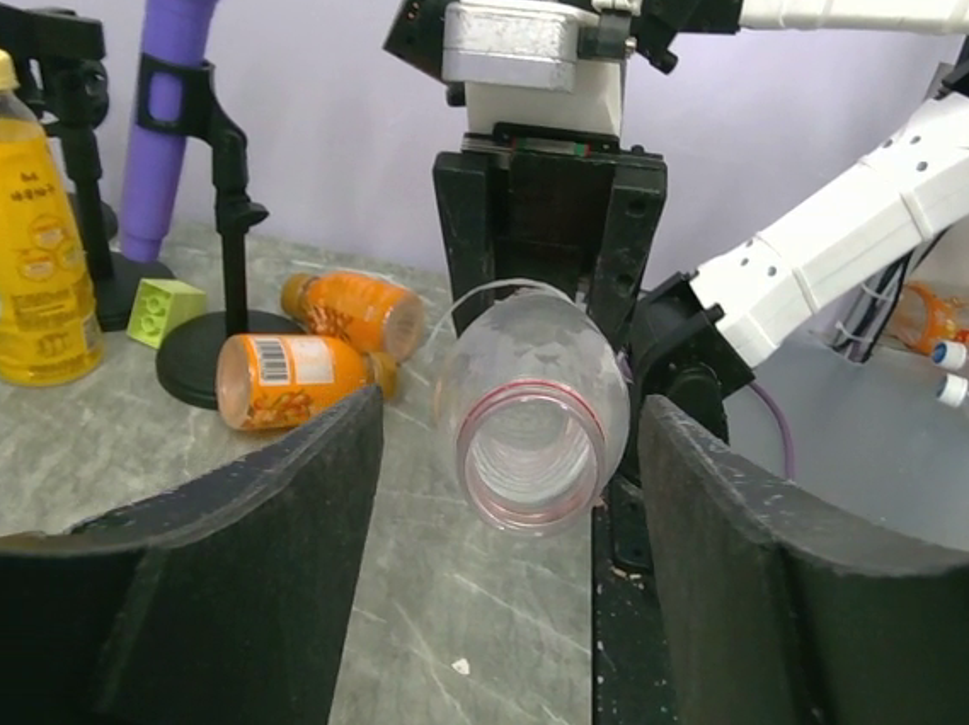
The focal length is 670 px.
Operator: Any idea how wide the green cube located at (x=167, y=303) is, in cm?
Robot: It measures about 4.2 cm.
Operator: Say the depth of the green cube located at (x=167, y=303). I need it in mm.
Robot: Roughly 520 mm.
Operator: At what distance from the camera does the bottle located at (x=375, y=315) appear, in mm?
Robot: That's 531 mm.
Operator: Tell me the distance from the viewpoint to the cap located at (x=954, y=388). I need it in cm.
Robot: It's roughly 65.7 cm from the lens.
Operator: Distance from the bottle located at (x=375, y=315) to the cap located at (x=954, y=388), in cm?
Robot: I'd say 56.2 cm.
